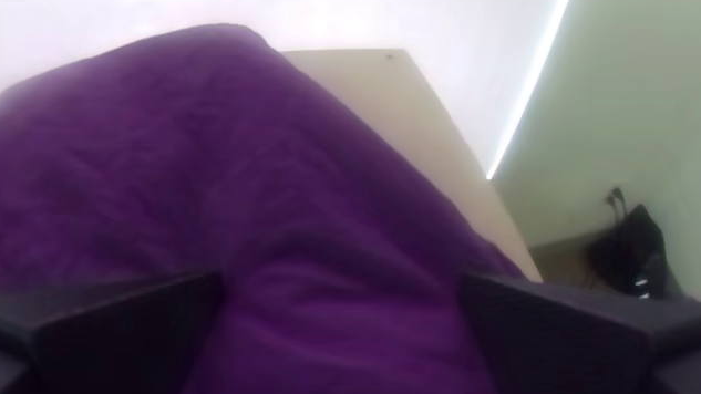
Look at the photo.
i need the depth for the spot at x=587, y=132
=> 71.5 cm
What is the depth value of the spot at x=276, y=309?
=> 12.3 cm
Determine whether the spot at x=319, y=75 is located at a distance greater than 10 cm from the camera.
=> yep
How far is the spot at x=363, y=85 from me, looking through this camera?
=> 29.9 cm
From the spot at x=525, y=60, how far is the spot at x=363, y=85?
=> 39.4 cm
